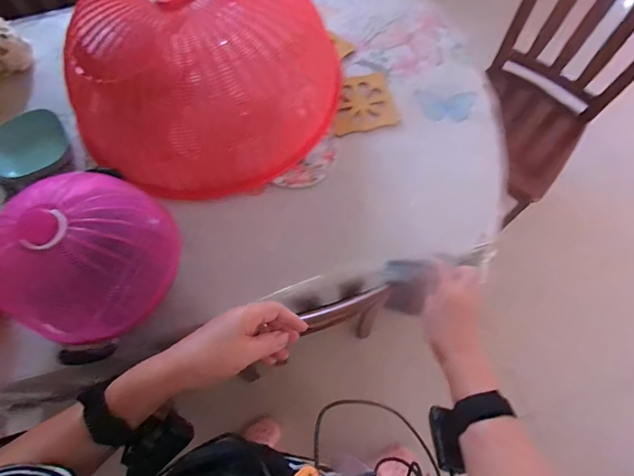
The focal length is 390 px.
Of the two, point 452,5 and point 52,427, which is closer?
point 52,427

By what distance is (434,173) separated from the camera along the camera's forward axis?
0.74 metres

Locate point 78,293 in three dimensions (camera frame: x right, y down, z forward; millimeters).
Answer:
(-364, 85, 600)

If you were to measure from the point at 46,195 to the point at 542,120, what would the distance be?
1463 millimetres

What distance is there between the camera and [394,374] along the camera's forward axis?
1.36m

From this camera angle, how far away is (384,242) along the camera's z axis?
0.73 m

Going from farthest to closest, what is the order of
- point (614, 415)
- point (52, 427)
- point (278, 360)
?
1. point (614, 415)
2. point (278, 360)
3. point (52, 427)

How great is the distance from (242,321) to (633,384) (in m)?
2.04

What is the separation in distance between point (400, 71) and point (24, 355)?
944 millimetres

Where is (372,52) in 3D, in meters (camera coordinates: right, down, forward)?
(0.130, -0.432, 0.906)

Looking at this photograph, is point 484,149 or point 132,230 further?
point 484,149

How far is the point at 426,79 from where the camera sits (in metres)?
0.86

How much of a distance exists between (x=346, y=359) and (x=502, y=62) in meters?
1.15

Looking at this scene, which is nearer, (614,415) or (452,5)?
(614,415)

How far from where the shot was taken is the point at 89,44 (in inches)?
26.30

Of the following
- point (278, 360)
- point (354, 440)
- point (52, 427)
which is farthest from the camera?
point (354, 440)

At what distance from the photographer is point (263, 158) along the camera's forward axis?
2.562ft

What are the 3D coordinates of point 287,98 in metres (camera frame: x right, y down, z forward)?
(-0.058, -0.274, 0.770)

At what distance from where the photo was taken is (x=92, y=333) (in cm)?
59.7

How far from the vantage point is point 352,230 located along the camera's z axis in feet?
2.42

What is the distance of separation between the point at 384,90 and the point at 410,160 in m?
0.20

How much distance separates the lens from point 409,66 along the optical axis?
34.64 inches

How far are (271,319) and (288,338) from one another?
0.116ft
